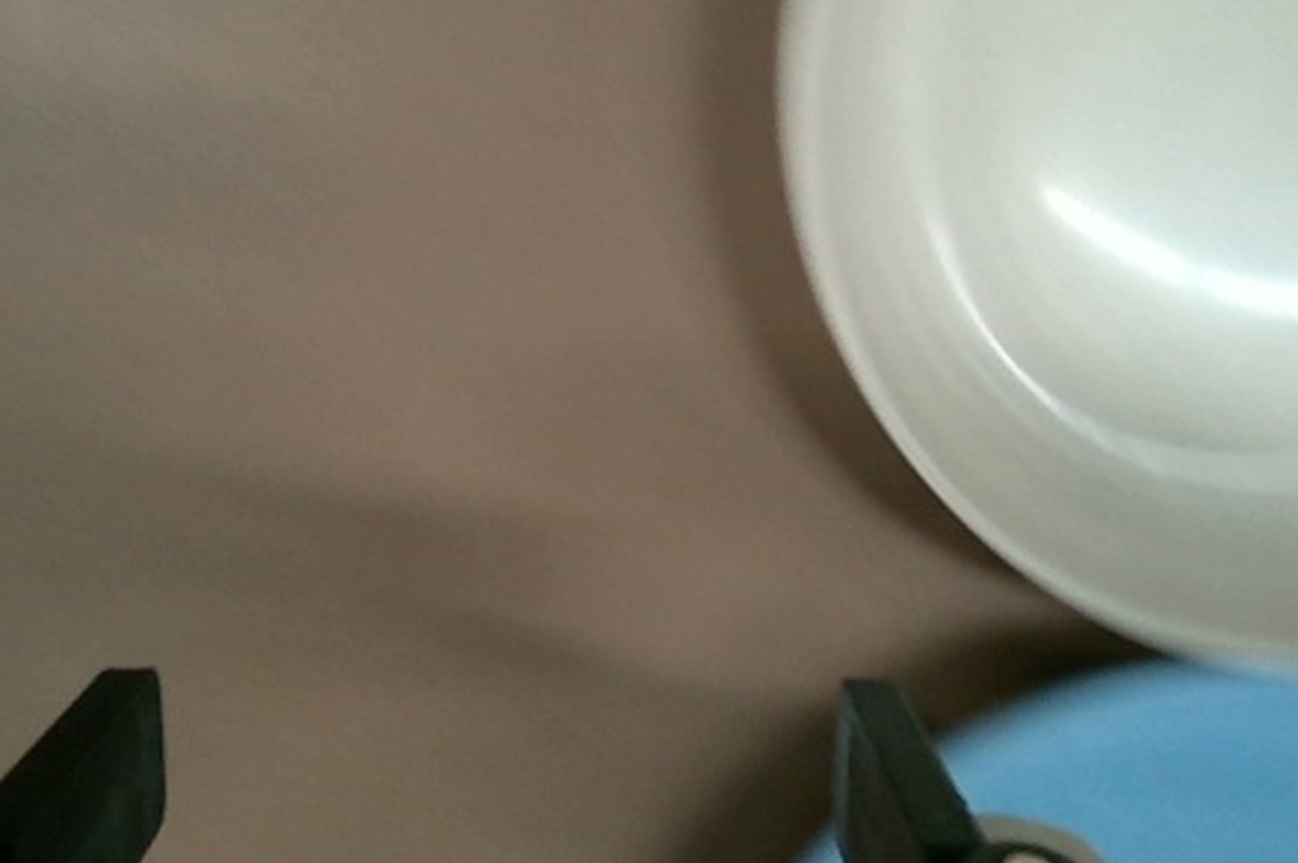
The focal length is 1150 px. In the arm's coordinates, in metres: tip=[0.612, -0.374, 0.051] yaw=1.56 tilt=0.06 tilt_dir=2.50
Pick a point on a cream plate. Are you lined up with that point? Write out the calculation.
Cream plate: at (891, 169)
Going straight down, the gripper lands at: (510, 614)
Gap right in the picture ~ 0.071 m
Gap up in the picture ~ 0.083 m
Picture right, in the arm's axes = (cos(yaw), sin(yaw)) = (cos(1.56), sin(1.56)) = (0.011, 1.000)
Picture up, in the arm's axes = (-sin(yaw), cos(yaw)) = (-1.000, 0.011)
Move = gap right * picture right + gap up * picture up = 0.071 * (0.011, 1.000) + 0.083 * (-1.000, 0.011) = (-0.082, 0.072) m
Target = tip + move = (0.612, -0.374) + (-0.082, 0.072) = (0.530, -0.302) m
Length of the move = sqrt((-0.082)**2 + 0.072**2) = 0.109 m
Lined up (within 0.02 m)? 0.109 >= 0.02, so no
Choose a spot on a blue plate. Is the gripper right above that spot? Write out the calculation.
Blue plate: at (1272, 820)
Going straight down, the gripper lands at: (510, 614)
Gap right in the picture ~ 0.144 m
Gap up in the picture ~ -0.041 m
Picture right, in the arm's axes = (cos(yaw), sin(yaw)) = (cos(1.56), sin(1.56)) = (0.011, 1.000)
Picture up, in the arm's axes = (-sin(yaw), cos(yaw)) = (-1.000, 0.011)
Move = gap right * picture right + gap up * picture up = 0.144 * (0.011, 1.000) + (-0.041) * (-1.000, 0.011) = (0.043, 0.144) m
Target = tip + move = (0.612, -0.374) + (0.043, 0.144) = (0.655, -0.230) m
Length of the move = sqrt(0.043**2 + 0.144**2) = 0.150 m
Lined up (within 0.02 m)? 0.150 >= 0.02, so no
